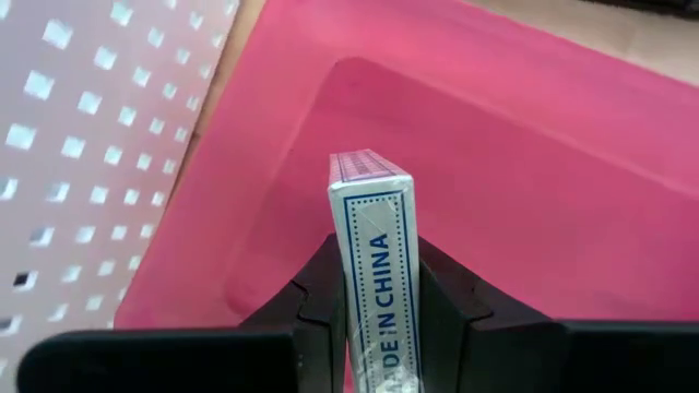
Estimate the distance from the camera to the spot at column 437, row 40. Roughly 19.6 cm from the viewpoint.
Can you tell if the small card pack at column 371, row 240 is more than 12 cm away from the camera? no
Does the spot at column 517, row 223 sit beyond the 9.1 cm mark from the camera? yes
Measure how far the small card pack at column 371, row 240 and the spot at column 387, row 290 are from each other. I'd say 1.2 cm.
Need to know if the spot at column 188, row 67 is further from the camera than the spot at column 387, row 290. yes
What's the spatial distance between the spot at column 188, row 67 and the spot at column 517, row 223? Roughly 19.5 cm in a straight line.
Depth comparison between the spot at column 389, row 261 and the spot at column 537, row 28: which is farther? The spot at column 537, row 28 is more distant.
